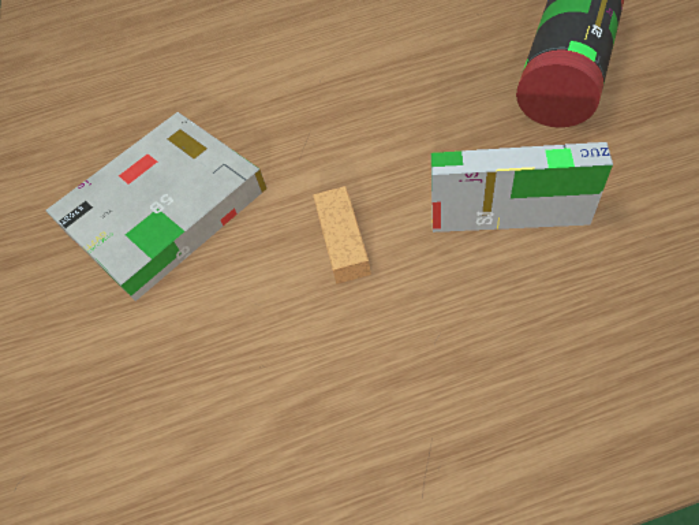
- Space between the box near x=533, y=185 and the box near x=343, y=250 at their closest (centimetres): 4.8
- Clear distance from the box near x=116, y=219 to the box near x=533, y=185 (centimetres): 12.3
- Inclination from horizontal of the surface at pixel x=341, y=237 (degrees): 0
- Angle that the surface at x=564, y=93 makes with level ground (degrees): 90
